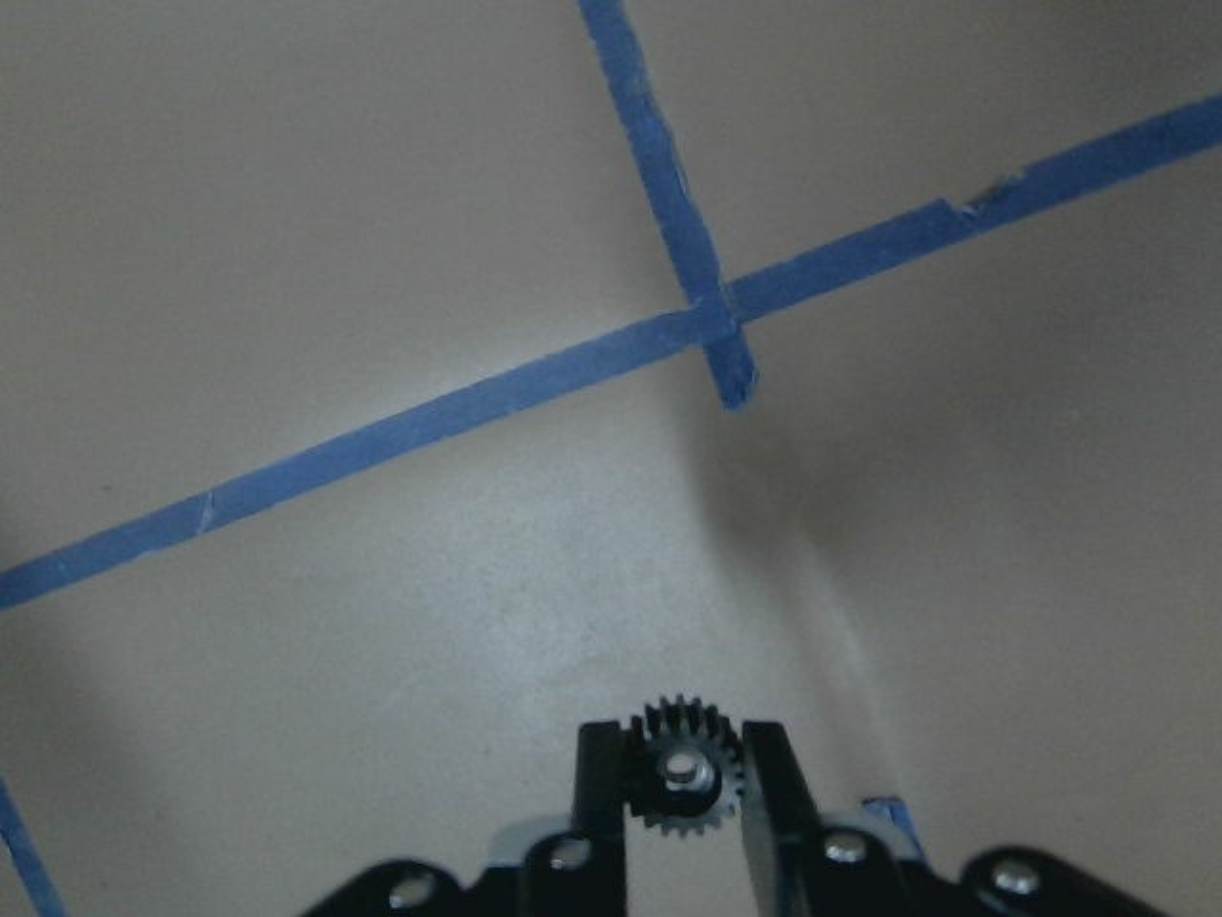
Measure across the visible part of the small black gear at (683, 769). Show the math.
Real size ≈ 2.2 cm
Edges: (683, 700), (683, 833)
Size in the image = 833 - 700 = 133 px
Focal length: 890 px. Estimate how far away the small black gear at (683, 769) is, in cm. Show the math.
Depth = focal length * real size / size in the image = 890 * 2.2 / 133 = 14.7 cm
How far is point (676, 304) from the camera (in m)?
0.203
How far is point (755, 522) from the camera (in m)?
0.209
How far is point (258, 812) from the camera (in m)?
0.243
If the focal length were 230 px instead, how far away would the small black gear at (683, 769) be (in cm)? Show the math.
Depth = focal length * real size / size in the image = 230 * 2.2 / 133 = 3.8 cm
